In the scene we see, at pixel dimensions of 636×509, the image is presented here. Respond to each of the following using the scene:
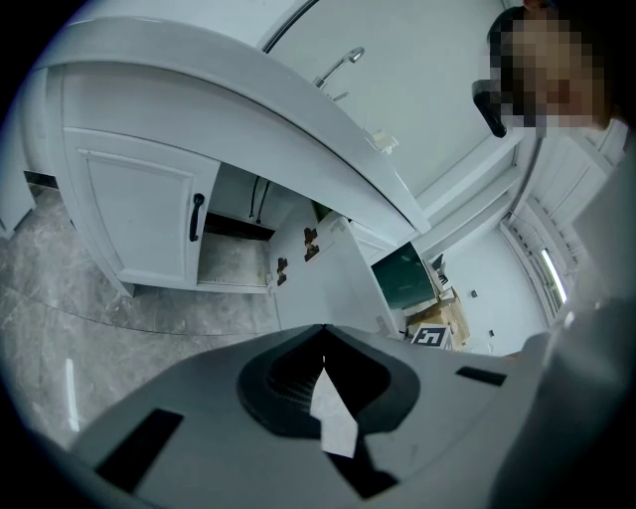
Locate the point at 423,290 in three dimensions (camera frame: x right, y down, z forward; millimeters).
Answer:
(580, 211, 737)

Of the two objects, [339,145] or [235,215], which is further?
[235,215]

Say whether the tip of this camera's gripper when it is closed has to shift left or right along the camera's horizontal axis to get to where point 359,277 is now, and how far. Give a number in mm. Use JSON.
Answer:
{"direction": "right", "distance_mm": 73}

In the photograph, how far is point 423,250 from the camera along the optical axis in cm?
208.0

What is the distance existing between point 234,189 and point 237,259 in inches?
13.87

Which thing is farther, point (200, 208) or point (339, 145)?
point (200, 208)

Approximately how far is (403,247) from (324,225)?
20.87 inches

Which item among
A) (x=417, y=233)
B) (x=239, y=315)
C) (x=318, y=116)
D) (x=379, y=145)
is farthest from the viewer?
(x=239, y=315)

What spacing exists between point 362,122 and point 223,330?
1.173 metres

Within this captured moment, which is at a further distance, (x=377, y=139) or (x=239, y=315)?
(x=239, y=315)

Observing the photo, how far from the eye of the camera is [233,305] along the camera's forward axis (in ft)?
2.130

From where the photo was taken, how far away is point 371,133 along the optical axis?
1.786 ft

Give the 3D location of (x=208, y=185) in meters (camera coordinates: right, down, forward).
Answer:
(-0.179, -0.109, 0.194)

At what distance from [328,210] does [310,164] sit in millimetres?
213

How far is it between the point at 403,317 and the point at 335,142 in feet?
7.802

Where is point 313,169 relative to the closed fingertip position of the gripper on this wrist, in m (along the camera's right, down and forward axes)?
(-0.020, -0.190, 0.115)

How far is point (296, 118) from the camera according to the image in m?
0.139

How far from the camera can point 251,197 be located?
2.300 ft

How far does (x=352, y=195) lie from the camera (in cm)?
29.3

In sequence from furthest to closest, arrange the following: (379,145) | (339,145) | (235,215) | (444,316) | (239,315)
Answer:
(444,316) → (235,215) → (239,315) → (379,145) → (339,145)

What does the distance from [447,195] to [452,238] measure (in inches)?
68.22

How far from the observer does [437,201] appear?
1.173 m

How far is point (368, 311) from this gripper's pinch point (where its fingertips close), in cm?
20.4

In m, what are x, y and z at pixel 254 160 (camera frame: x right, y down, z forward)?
(-0.096, -0.135, 0.187)

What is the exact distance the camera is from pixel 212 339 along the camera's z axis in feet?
1.663

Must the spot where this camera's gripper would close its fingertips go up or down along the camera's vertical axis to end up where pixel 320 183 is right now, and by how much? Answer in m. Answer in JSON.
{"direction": "up", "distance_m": 0.178}

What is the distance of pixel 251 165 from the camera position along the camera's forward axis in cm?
19.2
